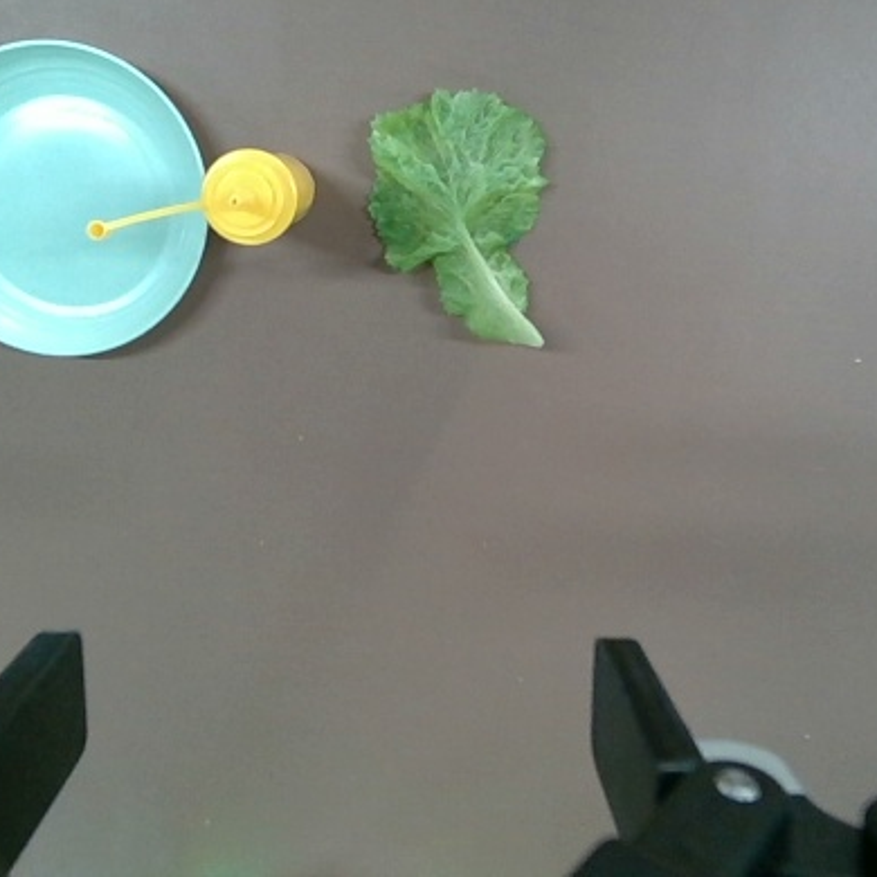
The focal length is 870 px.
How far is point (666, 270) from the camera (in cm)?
57.4
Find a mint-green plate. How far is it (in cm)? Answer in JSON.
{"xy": [46, 136], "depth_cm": 56.2}
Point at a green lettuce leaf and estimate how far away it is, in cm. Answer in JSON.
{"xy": [459, 181], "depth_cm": 54.9}
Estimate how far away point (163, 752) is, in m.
0.645
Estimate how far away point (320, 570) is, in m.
0.616
